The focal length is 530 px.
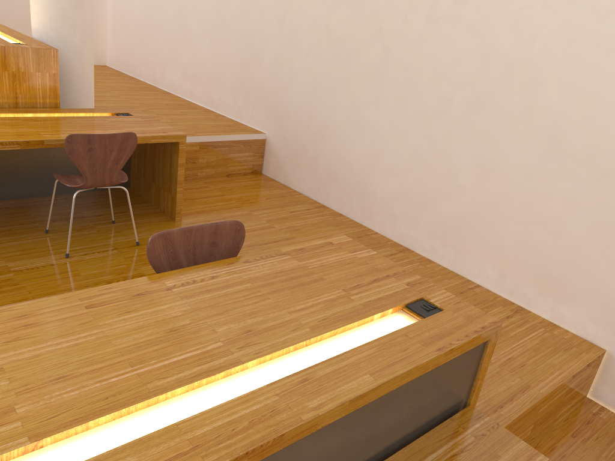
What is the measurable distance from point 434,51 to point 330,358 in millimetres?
2584

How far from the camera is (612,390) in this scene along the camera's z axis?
2.88 meters

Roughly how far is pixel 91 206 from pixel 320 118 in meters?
1.85

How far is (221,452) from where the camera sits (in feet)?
3.51

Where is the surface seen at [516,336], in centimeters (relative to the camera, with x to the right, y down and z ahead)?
(112, 57, 286)

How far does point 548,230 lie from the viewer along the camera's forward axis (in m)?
3.01

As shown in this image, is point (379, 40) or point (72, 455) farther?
point (379, 40)

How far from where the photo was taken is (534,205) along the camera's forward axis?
3.05 m

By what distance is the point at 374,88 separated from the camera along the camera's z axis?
381 centimetres

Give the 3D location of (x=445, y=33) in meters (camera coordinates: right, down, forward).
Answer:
(0.86, -1.22, 3.32)

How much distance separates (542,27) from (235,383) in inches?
102

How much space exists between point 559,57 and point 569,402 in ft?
5.94

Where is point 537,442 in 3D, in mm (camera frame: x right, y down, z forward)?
(1114, 1024, 2576)

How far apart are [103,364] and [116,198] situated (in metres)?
2.79

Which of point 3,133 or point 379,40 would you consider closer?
point 3,133

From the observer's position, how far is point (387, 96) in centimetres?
373

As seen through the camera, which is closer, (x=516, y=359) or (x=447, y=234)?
(x=516, y=359)

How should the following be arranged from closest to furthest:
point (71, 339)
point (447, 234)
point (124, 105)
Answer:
1. point (71, 339)
2. point (447, 234)
3. point (124, 105)

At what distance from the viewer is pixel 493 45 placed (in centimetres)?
309

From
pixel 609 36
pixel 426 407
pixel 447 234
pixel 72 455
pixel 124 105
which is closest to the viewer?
pixel 72 455

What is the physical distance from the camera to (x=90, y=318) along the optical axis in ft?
4.68

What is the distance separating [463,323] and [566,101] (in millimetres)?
1752

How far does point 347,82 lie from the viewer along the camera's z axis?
3994 millimetres
